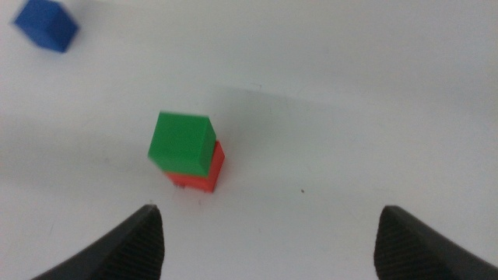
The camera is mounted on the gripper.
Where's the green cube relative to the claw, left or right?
Left.
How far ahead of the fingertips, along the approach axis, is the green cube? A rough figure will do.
224 mm.
